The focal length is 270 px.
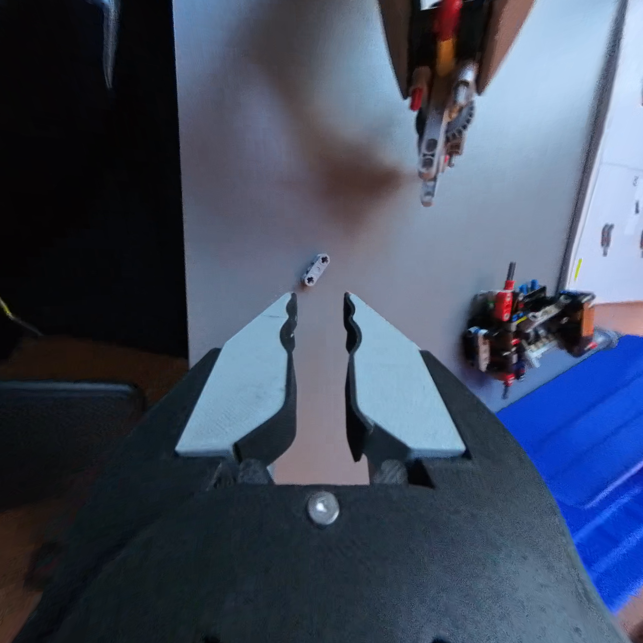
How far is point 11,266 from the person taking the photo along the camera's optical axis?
0.20 m

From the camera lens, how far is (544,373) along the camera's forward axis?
1.000ft

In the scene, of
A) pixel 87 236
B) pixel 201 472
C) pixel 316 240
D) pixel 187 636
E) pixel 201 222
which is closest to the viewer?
pixel 187 636

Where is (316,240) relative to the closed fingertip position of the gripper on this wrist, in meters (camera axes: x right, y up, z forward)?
(-0.003, 0.039, 0.026)

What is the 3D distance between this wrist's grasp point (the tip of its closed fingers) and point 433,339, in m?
0.13

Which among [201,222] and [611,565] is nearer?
[201,222]

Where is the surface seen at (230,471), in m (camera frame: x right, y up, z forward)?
(-0.021, -0.035, 0.063)

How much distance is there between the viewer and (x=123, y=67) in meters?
0.17

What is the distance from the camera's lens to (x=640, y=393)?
253mm

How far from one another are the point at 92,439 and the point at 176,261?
0.474 ft

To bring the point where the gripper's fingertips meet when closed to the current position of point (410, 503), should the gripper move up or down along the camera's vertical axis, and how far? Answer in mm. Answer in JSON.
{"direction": "down", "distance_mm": 48}

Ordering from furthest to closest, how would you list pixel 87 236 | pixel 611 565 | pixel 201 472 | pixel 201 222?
pixel 611 565, pixel 87 236, pixel 201 222, pixel 201 472

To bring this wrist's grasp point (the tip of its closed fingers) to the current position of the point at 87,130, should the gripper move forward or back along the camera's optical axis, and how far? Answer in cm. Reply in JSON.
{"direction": "forward", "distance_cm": 2.9}

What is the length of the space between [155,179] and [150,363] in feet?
0.71

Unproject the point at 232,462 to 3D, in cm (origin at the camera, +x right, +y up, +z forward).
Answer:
(-2.1, -3.3, 6.3)

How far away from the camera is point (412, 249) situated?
205 millimetres

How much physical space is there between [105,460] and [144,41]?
0.28 meters

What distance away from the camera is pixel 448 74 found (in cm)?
11.4

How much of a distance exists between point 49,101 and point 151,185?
6.6 cm

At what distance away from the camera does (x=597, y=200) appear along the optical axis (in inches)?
10.06

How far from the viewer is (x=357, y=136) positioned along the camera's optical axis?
172 mm

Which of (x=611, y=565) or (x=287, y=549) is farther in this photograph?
(x=611, y=565)

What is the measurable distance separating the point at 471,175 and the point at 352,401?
0.712 feet

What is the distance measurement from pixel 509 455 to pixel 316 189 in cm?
16.5

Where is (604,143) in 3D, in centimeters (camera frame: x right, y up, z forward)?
(25.1, 15.8, 24.0)

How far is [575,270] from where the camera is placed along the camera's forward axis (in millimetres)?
271
